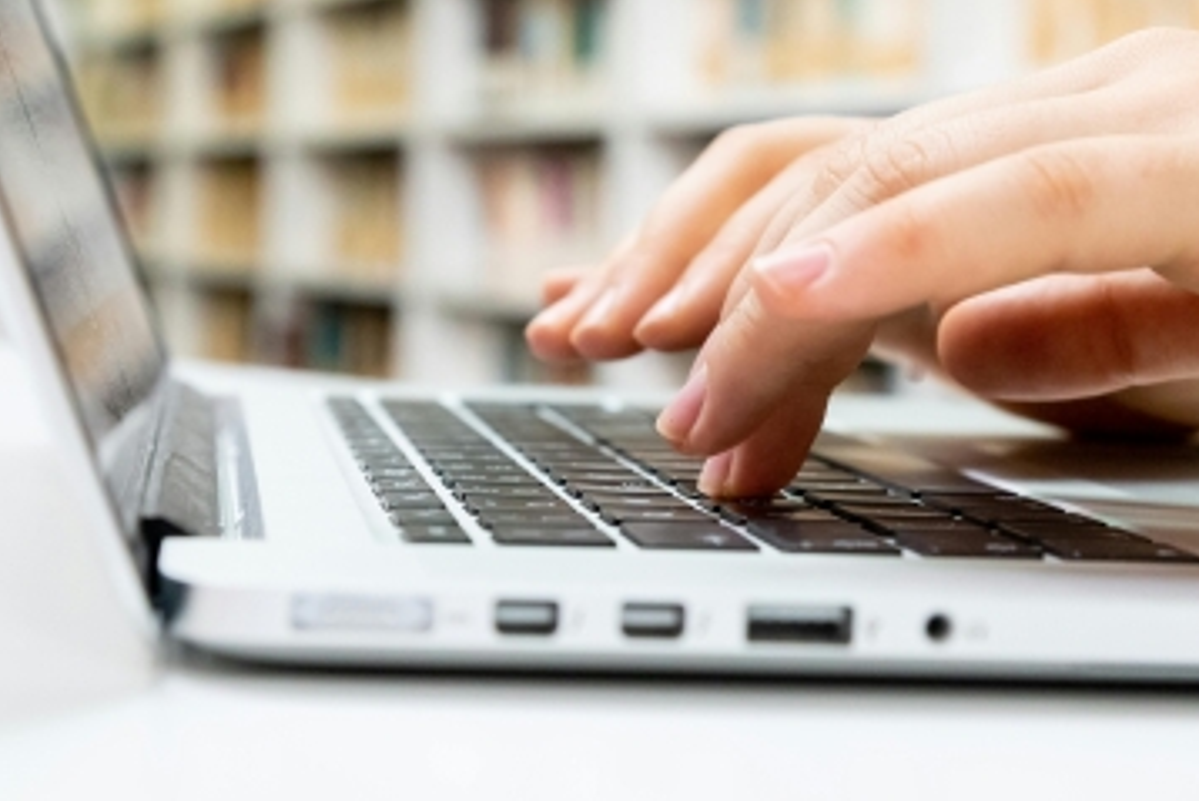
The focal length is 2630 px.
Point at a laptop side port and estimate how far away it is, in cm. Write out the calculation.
Pixel: (798, 625)
Edge pixels: (748, 621), (852, 628)
Span in the image = √((852 − 748)² + (628 − 621)²) = 104 px
Actual span ≈ 1.2 cm
Distance from the camera = focal length × actual span / span in the image = 2630 × 1.2 / 104 = 30.3 cm
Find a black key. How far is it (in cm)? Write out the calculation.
Pixel: (818, 537)
Edge pixels: (748, 527), (895, 551)
Span in the image = √((895 − 748)² + (551 − 527)²) = 149 px
Actual span ≈ 2.0 cm
Distance from the camera = focal length × actual span / span in the image = 2630 × 2.0 / 149 = 35.3 cm
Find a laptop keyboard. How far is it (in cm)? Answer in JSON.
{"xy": [664, 497], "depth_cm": 38.2}
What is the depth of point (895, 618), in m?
0.31
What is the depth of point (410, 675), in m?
0.31
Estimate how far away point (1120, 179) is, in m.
0.33
